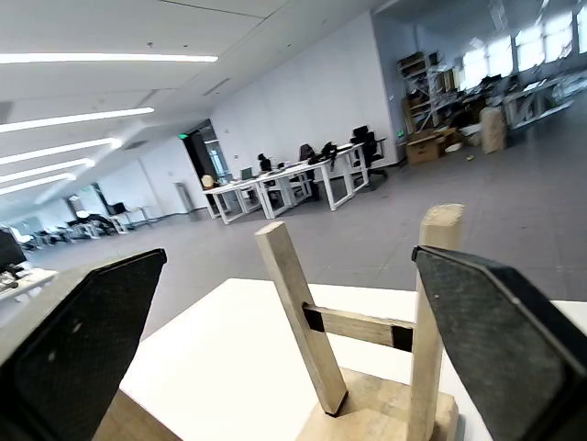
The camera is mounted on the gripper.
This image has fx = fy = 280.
How much more distant than the surface at column 254, row 423 is the surface at column 171, row 388? No need to be exact.
Answer:
4 in
What's the camera's distance to the surface at column 193, row 391? No need to be exact.
Answer:
17 in
Please report the distance between the lens and the surface at column 353, row 402. No need to be exact.
Answer:
12 in
Tell me the distance from the camera to the surface at column 243, row 412. No need to be exact.
Answer:
14 in
How far does the camera sit from the surface at column 212, row 379? No need to be exact.
Answer:
17 in
Less than 7 in from the camera: is that where the surface at column 142, row 303 is? Answer yes or no.
Answer:
yes
Next, the distance between the surface at column 212, row 379 and the surface at column 142, row 303. No need to be exact.
Answer:
17 in
